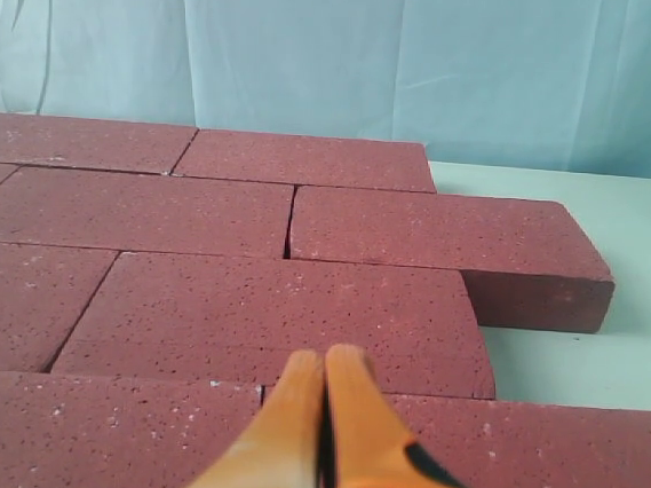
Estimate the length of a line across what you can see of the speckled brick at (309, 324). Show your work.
Real span ≈ 23.4 cm
Endpoints: (87, 311), (480, 334)
Apparent span = √((480 − 87)² + (334 − 311)²) = 394 px
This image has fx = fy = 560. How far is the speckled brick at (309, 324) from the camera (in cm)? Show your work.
Distance from the camera = focal length × real span ÷ apparent span = 560 × 23.4 ÷ 394 = 33.3 cm
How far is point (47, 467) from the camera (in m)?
0.246
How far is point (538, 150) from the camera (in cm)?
67.2
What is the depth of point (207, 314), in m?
0.340
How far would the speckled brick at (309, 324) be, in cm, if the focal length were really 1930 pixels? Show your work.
Distance from the camera = focal length × real span ÷ apparent span = 1930 × 23.4 ÷ 394 = 114.6 cm
